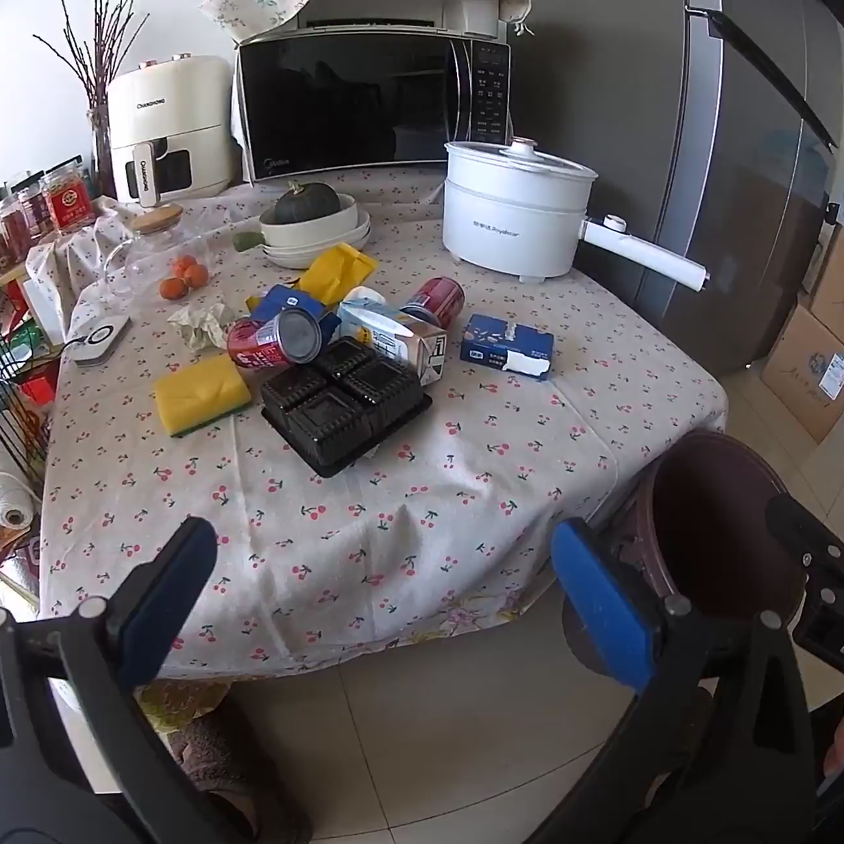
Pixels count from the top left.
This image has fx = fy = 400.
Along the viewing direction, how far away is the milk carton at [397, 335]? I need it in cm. 33.2 cm or so.
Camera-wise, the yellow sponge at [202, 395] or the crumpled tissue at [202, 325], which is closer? The yellow sponge, by the look of it.
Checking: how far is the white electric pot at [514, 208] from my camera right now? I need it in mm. Maybe 453 mm.
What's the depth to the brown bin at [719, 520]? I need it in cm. Close to 37.7 cm.
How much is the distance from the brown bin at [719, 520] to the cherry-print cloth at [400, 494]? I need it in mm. Straight line: 451 mm.
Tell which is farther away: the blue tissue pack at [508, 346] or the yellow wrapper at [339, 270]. The yellow wrapper is further away.
